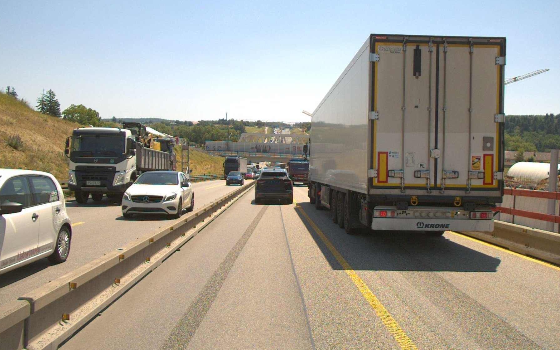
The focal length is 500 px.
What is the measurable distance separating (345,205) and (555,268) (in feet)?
20.3

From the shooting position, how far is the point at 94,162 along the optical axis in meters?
21.8

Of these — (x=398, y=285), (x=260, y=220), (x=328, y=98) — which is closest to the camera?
(x=398, y=285)

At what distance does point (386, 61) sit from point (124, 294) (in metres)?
5.88

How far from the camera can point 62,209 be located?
800 centimetres

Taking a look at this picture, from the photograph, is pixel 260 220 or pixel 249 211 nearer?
pixel 260 220

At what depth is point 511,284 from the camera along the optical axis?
694 centimetres

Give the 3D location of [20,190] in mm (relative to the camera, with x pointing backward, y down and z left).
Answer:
(-7592, 216, 3885)

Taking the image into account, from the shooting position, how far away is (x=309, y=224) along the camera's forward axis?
14.4 meters

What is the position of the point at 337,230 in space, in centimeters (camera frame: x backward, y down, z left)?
(-1309, 137, -149)

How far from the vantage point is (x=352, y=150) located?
11.6 m

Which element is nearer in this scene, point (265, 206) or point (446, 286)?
point (446, 286)

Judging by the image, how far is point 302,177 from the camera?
5341cm

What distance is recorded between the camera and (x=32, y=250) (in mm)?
6930

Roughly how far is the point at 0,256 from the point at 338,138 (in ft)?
31.8

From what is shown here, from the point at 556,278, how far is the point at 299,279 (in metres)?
3.80

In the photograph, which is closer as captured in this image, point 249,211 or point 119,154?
point 249,211

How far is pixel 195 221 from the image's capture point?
39.6 feet

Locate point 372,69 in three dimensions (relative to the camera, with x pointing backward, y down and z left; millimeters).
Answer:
(-9336, -1872, -1719)

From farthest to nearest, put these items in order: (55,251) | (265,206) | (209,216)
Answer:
(265,206) → (209,216) → (55,251)

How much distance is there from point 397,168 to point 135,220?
8856mm

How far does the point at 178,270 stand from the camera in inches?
303

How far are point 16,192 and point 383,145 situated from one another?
19.7 feet
